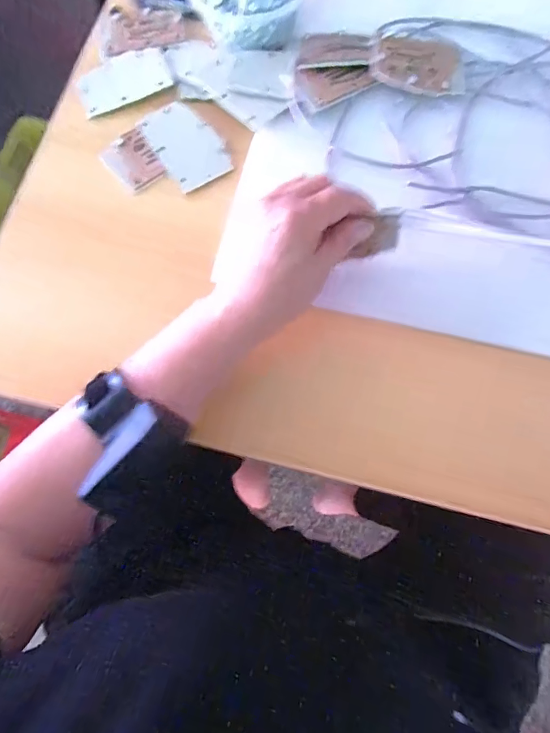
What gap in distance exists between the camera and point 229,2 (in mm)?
385

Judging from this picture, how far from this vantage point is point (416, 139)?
0.387 m

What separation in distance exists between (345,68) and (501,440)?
36.6cm

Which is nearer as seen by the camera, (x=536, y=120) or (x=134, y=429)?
(x=134, y=429)

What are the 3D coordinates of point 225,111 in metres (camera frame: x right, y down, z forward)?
(-0.045, -0.230, 0.401)

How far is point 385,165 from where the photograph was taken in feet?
1.248

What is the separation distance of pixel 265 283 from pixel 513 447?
11.22 inches

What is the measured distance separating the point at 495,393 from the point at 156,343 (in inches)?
12.40

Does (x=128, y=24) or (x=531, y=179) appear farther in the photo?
(x=128, y=24)

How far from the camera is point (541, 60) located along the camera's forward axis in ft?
1.337

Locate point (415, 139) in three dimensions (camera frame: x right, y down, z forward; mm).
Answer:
(122, -198, 387)

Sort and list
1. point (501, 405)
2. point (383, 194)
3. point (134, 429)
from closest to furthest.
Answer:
point (134, 429)
point (383, 194)
point (501, 405)

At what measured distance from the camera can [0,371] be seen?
0.388 m

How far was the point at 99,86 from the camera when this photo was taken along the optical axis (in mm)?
421

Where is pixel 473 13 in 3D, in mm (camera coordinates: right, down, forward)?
(203, -360, 454)

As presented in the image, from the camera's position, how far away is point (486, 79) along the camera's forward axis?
0.401 metres

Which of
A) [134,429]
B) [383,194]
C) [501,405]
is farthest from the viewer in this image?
[501,405]

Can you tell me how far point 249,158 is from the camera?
0.384 meters

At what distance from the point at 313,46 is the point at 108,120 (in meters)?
0.197

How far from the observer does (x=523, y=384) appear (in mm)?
405

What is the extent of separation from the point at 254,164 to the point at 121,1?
0.250 metres
